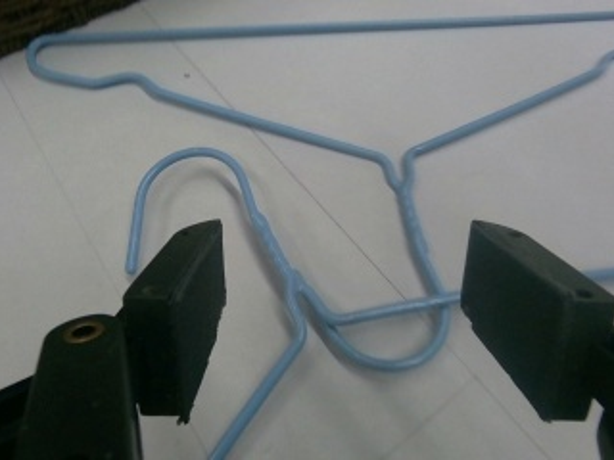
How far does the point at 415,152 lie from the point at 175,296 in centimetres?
15.8

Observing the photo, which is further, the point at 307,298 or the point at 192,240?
the point at 307,298

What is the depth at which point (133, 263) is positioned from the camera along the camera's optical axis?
175 mm

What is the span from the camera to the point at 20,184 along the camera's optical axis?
7.72 inches

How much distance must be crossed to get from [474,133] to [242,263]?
0.13m

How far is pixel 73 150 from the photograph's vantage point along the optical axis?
8.11 inches

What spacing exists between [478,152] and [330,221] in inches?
3.27

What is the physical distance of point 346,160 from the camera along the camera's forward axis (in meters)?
0.20

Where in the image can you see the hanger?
(284, 278)

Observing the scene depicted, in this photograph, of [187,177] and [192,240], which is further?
[187,177]

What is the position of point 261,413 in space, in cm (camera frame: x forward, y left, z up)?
(14.8, 1.6, -6.5)

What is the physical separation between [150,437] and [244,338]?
1.82 inches

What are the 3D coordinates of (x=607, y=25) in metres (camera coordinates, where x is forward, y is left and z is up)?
(0.250, -0.181, 0.123)

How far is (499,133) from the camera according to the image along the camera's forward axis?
210 mm

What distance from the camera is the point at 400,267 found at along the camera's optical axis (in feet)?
0.57

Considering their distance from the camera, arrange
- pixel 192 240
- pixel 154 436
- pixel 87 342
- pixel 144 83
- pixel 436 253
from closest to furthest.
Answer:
pixel 87 342 → pixel 192 240 → pixel 154 436 → pixel 436 253 → pixel 144 83

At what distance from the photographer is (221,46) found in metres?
0.24

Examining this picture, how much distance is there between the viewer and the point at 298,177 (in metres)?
0.20
